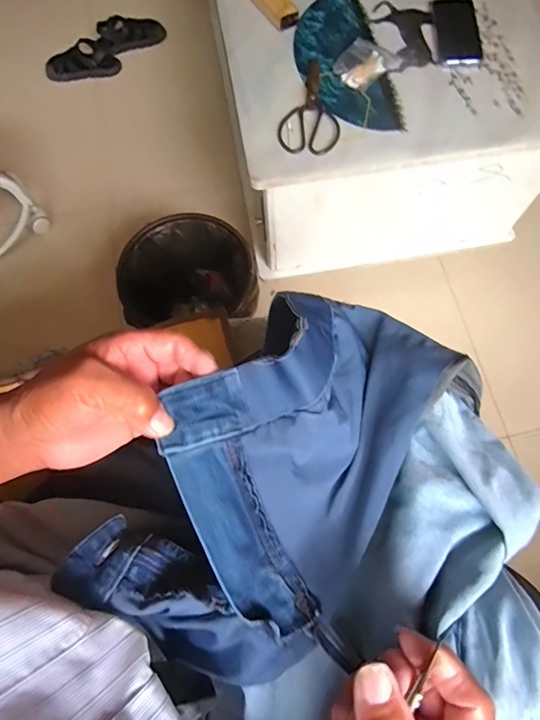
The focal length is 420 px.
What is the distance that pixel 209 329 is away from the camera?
545 millimetres

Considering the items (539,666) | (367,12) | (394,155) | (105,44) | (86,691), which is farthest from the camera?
(105,44)

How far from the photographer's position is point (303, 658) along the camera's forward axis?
29.4 cm

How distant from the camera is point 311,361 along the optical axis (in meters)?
0.31

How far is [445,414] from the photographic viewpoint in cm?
34.1

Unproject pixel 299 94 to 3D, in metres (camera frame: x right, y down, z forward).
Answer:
(0.050, -0.447, 0.709)

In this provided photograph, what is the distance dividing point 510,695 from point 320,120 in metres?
0.76

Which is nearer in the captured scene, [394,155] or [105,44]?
[394,155]

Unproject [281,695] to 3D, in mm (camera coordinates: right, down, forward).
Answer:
(8, 235, 293)

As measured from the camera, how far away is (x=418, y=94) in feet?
2.36

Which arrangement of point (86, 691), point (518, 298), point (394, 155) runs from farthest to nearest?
1. point (518, 298)
2. point (394, 155)
3. point (86, 691)

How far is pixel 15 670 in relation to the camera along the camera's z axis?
8.95 inches

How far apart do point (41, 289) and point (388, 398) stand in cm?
110.6

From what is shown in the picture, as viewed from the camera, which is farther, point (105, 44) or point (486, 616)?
point (105, 44)

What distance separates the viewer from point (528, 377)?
100.6 centimetres

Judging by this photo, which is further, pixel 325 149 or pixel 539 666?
pixel 325 149

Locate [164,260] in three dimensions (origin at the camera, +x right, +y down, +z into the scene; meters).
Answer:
(-0.216, -0.205, 0.872)

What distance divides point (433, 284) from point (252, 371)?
2.922ft

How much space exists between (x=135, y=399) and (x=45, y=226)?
104.2 cm

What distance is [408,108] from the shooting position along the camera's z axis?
0.71 metres

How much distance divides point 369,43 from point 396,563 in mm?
852

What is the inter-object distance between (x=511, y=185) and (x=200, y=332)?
69.1 centimetres

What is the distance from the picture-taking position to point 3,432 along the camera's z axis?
283 millimetres
